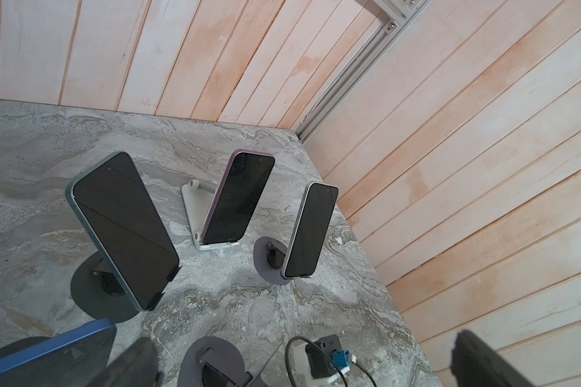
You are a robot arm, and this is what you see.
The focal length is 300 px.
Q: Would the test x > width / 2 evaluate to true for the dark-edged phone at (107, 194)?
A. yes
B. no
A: B
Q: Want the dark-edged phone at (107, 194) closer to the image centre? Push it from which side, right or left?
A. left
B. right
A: A
